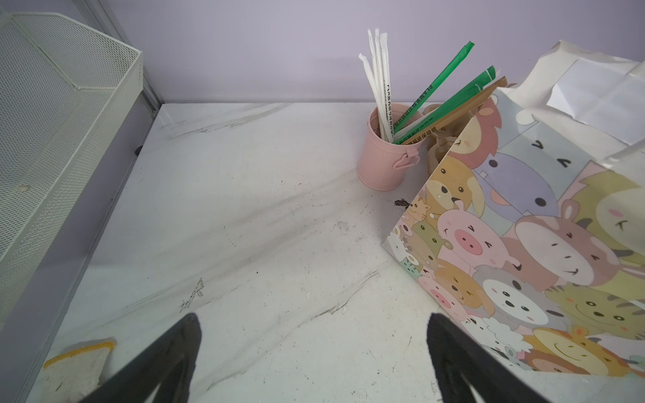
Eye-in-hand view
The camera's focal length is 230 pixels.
What distance separates the cartoon-printed paper bag seen at (518, 234) from the camera?
About 0.174 m
Exercise: find the lateral displacement from the fingertips to the cartoon-printed paper bag seen at (518, 234).
0.157 m to the right
Where does the pink mug seen at (386, 160) sit, left or right, with respect to the gripper?
Right
Along the approach axis, how far is the pink mug seen at (386, 160) ahead of the jaws?
About 0.291 m
